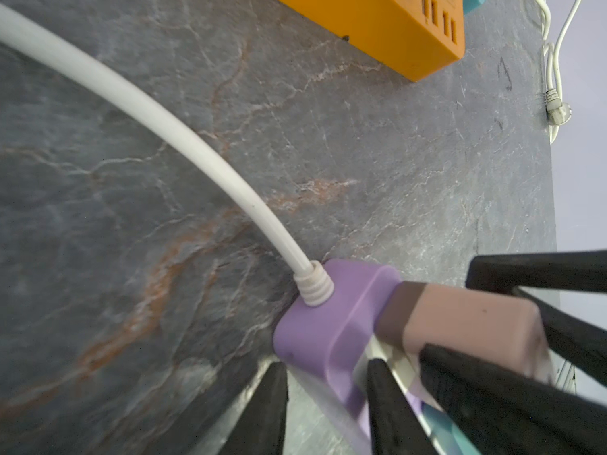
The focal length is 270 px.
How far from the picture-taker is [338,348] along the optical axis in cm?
8.9

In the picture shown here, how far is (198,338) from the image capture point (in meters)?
0.093

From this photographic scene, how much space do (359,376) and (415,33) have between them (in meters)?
0.148

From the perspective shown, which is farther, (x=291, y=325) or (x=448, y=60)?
(x=448, y=60)

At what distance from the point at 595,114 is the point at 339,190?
1.870 ft

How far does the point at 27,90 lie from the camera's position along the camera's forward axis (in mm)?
71

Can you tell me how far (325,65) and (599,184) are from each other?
1.847 ft

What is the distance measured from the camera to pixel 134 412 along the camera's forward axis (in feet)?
0.272

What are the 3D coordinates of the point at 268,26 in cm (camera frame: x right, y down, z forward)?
(-1.4, -7.7, 11.1)

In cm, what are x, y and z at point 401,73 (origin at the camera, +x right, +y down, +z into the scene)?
(6.2, -9.1, 16.6)

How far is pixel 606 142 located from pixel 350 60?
54.6 centimetres

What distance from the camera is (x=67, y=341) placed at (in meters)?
0.075

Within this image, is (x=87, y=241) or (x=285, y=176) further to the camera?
(x=285, y=176)

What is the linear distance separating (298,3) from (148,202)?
0.323 feet

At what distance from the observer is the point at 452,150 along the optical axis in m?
0.208

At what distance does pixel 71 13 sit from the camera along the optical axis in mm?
76

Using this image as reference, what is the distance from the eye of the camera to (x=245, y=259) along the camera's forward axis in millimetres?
103

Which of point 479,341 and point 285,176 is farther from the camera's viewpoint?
point 285,176

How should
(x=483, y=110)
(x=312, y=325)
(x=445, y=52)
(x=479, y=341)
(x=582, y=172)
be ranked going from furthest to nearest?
(x=582, y=172) → (x=483, y=110) → (x=445, y=52) → (x=312, y=325) → (x=479, y=341)

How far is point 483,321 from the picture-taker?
0.076 metres

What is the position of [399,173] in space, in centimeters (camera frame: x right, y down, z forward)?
(6.0, -3.1, 16.4)

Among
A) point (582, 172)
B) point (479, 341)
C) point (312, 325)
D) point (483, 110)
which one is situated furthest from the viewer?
point (582, 172)

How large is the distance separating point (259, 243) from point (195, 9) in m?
0.079
